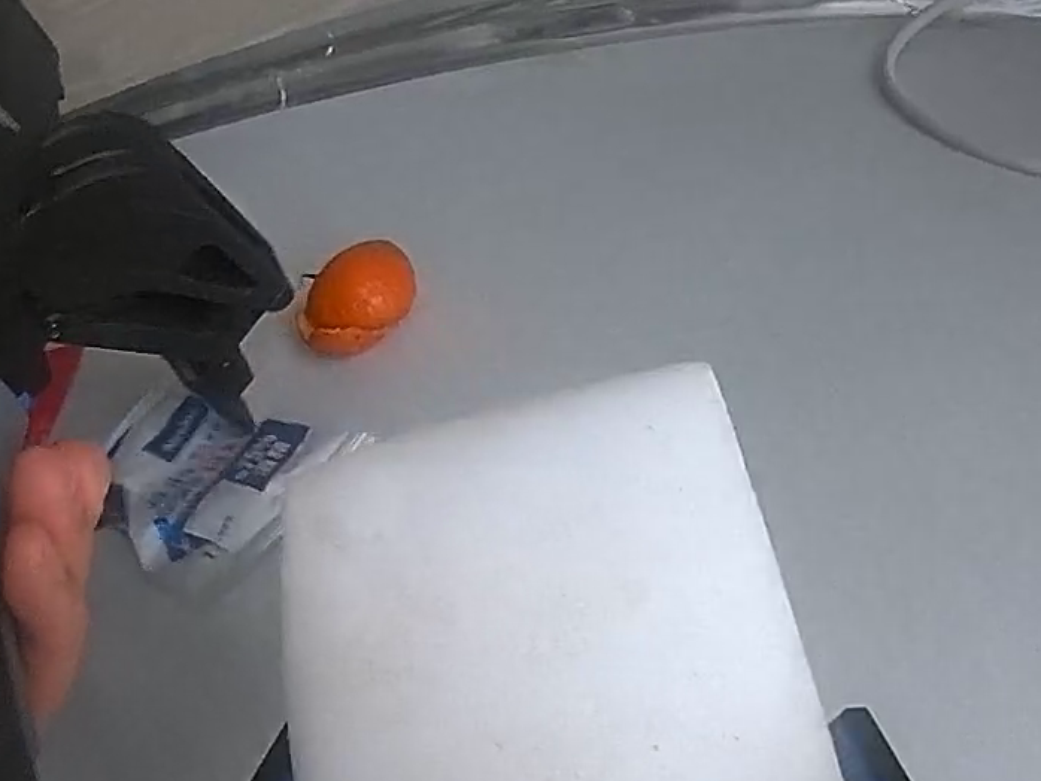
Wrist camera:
Suppose the packet near 206,500 gets flicked horizontally so it crosses the whole picture before leaving. Does it go right or left? right
Which of the peel or the packet near 206,500 sits with a smaller gap to the image's lower border? the packet
